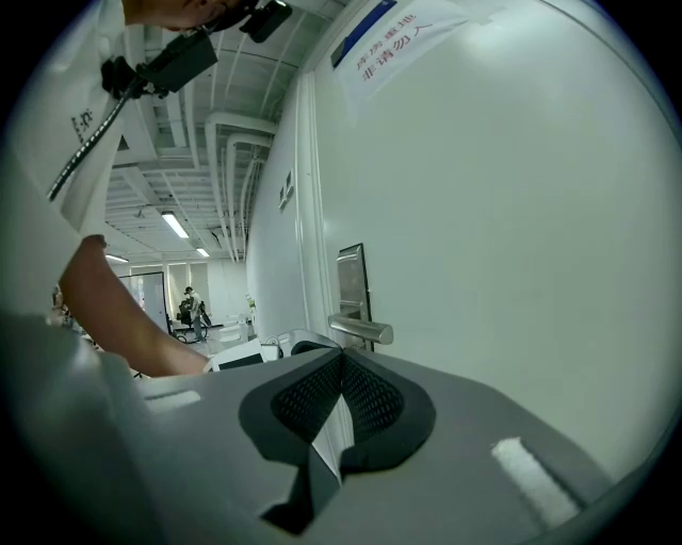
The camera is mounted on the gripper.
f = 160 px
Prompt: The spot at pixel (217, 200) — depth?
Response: 161.4 centimeters

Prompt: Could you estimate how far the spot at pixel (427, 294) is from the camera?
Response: 17.8 centimeters

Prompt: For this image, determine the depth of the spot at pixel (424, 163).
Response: 16.2 centimeters

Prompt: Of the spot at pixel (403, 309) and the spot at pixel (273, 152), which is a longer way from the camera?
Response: the spot at pixel (273, 152)

